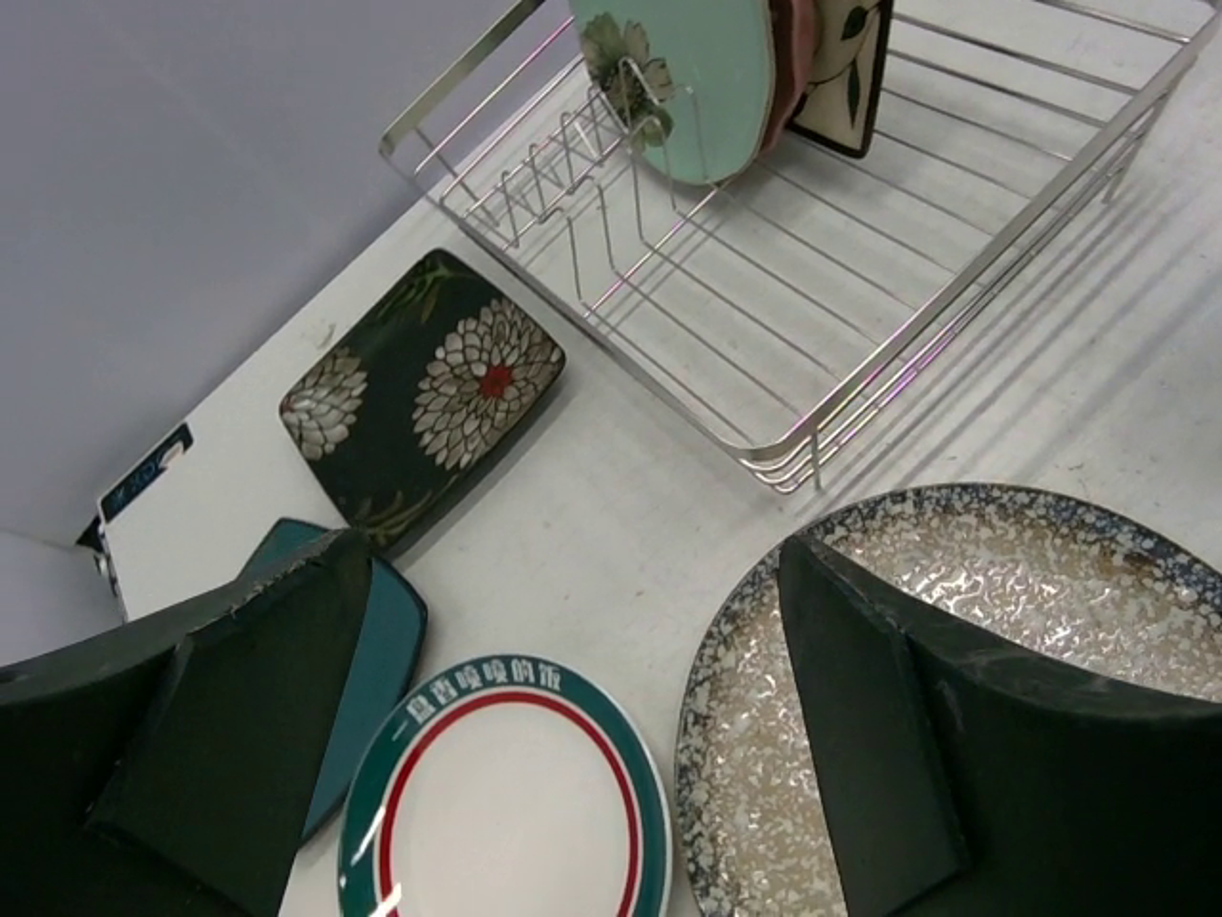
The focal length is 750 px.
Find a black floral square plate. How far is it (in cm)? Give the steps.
Pixel: (409, 405)
Opposite edges: (324, 490), (512, 302)
Apparent span = √((512 - 324)² + (490 - 302)²) = 266 px
Physical span ≈ 19.5 cm
Depth = focal length × physical span / apparent span = 750 × 19.5 / 266 = 55.0 cm
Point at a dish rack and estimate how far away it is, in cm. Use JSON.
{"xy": [778, 297], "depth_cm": 48.9}
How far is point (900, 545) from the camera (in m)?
0.384
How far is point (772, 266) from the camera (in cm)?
50.1
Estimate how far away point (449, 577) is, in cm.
50.1
